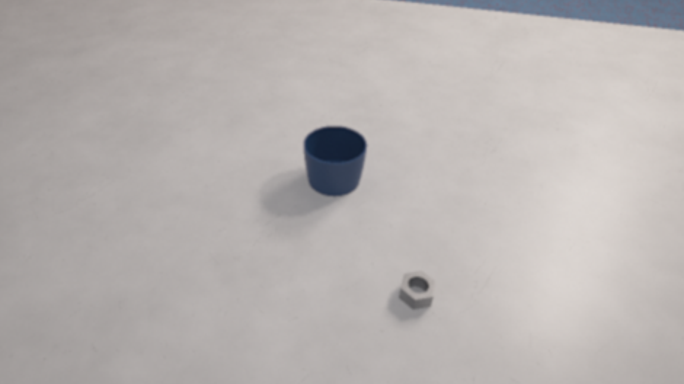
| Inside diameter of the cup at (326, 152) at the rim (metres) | 0.058 metres |
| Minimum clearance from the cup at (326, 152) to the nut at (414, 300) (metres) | 0.112 metres |
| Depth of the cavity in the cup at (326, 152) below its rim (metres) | 0.040 metres |
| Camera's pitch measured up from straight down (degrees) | 48° |
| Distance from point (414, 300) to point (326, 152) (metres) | 0.193 metres |
